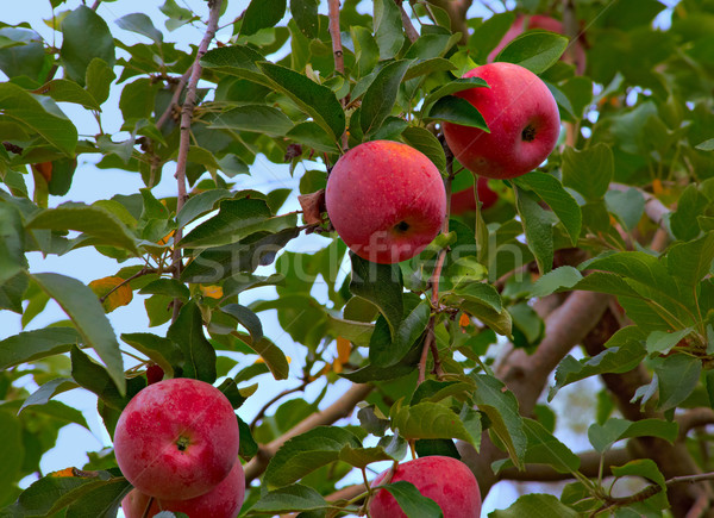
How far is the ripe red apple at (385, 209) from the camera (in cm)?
216.8
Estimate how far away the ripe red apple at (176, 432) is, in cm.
216.4
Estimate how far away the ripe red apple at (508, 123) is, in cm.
224.0
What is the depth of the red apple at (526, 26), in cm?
365.6
